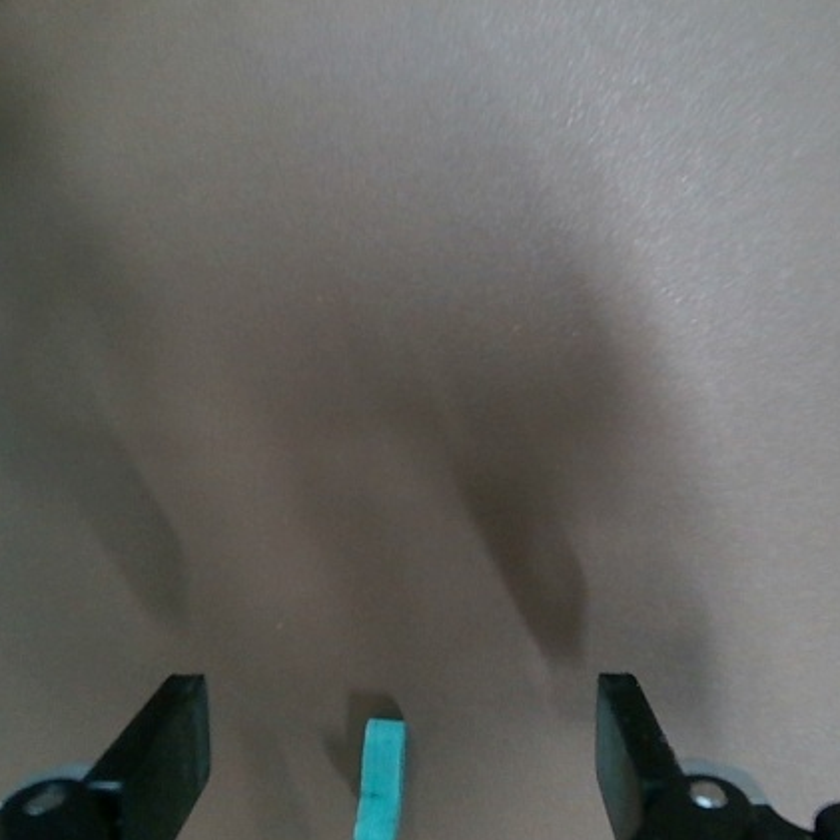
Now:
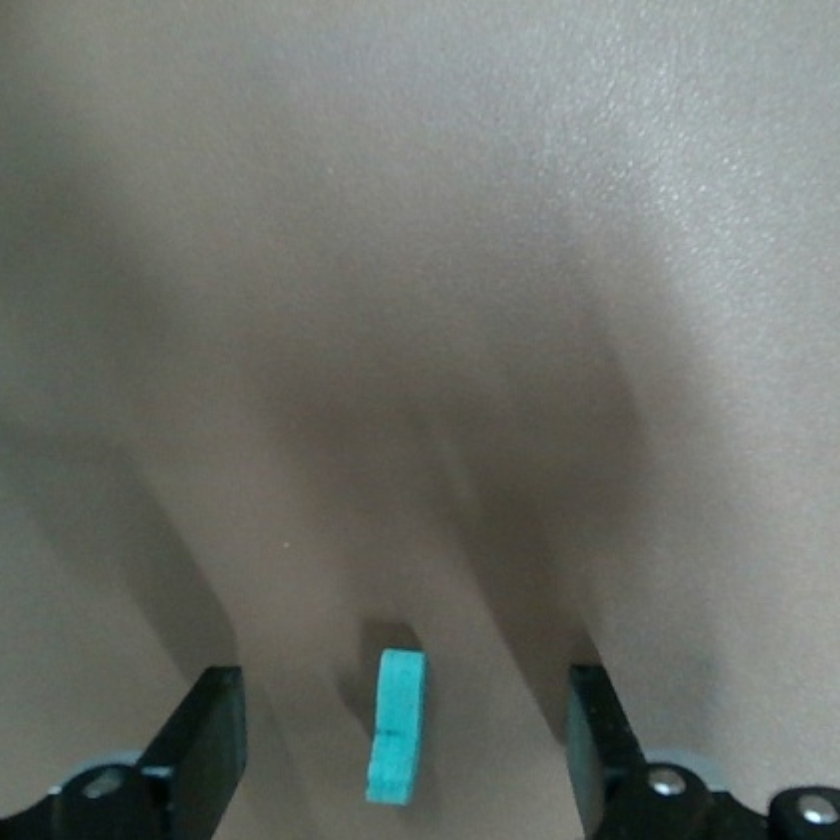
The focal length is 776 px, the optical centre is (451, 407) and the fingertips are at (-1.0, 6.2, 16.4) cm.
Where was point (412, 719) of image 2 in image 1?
[393, 784]
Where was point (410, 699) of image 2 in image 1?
[391, 766]
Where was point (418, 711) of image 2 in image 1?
[399, 777]
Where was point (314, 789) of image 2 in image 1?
out of view
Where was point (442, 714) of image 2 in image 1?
[422, 775]
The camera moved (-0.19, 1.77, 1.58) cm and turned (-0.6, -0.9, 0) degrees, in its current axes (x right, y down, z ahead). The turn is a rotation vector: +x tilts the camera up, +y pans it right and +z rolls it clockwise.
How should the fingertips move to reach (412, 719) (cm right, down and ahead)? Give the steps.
Same point in image 1: (393, 784)
Lens distortion: small
Without the rotation = (393, 784) rotated by (0.6, 0.9, 0) degrees = (406, 774)
Disparity in y = 774 - 719 = 55 px
Pixels from centre = 774 - 407 = 367 px
Depth = (focal length * move down - pixels from centre * move ahead) / disparity = (776 * 1.77 - 367 * 1.58) / 55 = (1373.52 - 579.86) / 55 = 793.66 / 55 = 14.4 cm
Right of the camera = (x - centre x) * depth / focal length = (412 - 451) * 14.4 / 776 = -0.7 cm
Down from the camera = (y - centre y) * depth / focal length = (719 - 407) * 14.4 / 776 = 5.8 cm
From the fingertips = (right, down, depth) - fingertips = (-0.7, 5.8, 14.4) - (-1.0, 6.2, 16.4) = (0.3, -0.4, -2.0) cm
Between the fingers? yes
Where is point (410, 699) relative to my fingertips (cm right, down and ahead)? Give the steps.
Same point in image 1: (391, 766)
Lens distortion: small
Without the rotation = (391, 766) rotated by (0.6, 0.9, 0) degrees = (404, 756)
Disparity in y = 756 - 699 = 57 px
Pixels from centre = 756 - 407 = 349 px
Depth = (focal length * move down - pixels from centre * move ahead) / disparity = (776 * 1.77 - 349 * 1.58) / 57 = (1373.52 - 551.42) / 57 = 822.1 / 57 = 14.4 cm
Right of the camera = (x - centre x) * depth / focal length = (410 - 451) * 14.4 / 776 = -0.8 cm
Down from the camera = (y - centre y) * depth / focal length = (699 - 407) * 14.4 / 776 = 5.4 cm
From the fingertips = (right, down, depth) - fingertips = (-0.8, 5.4, 14.4) - (-1.0, 6.2, 16.4) = (0.2, -0.8, -2.0) cm
Between the fingers? yes
